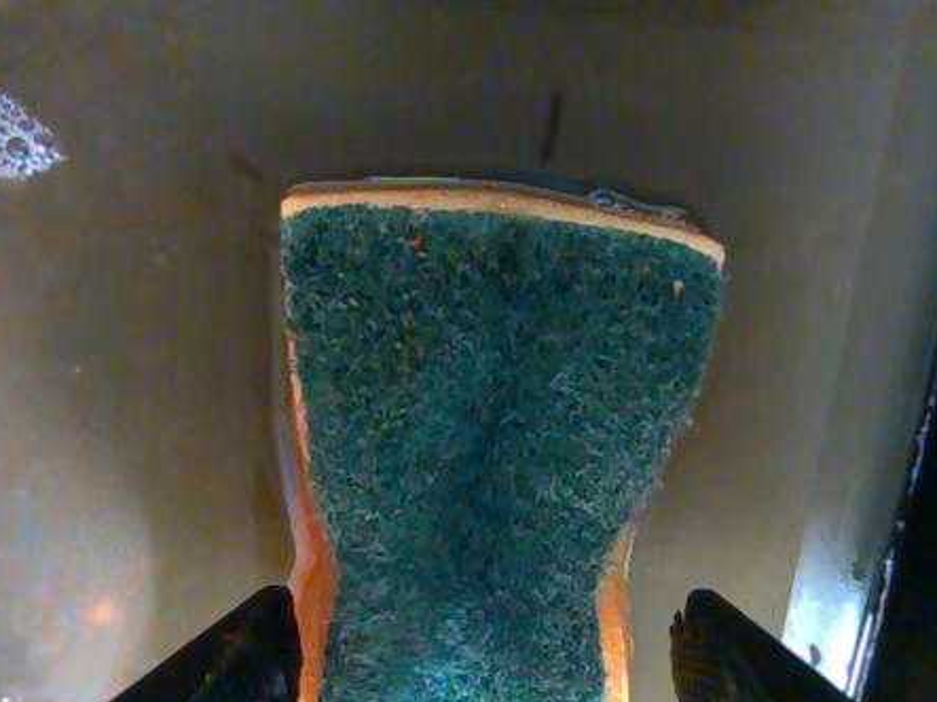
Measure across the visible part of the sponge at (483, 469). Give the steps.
Physical span ≈ 4.6 cm
Edge pixels: (295, 469), (663, 469)
Span in pixels = 663 − 295 = 368 px
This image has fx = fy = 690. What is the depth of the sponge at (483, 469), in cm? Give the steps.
Distance = focal length × physical span ÷ span in pixels = 690 × 4.6 ÷ 368 = 8.6 cm
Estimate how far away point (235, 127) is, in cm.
9.3
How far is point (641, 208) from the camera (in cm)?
9.9
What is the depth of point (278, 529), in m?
0.11
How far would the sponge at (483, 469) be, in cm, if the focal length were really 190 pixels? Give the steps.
Distance = focal length × physical span ÷ span in pixels = 190 × 4.6 ÷ 368 = 2.4 cm
